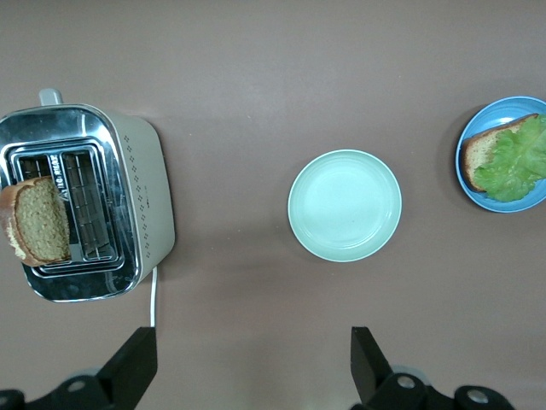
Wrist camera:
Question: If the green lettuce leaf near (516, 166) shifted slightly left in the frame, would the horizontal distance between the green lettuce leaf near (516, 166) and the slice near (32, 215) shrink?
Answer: yes

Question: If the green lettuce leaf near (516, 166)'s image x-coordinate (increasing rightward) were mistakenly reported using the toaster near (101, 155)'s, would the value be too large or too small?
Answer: too small

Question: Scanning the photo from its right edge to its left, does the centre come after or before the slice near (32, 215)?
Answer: before

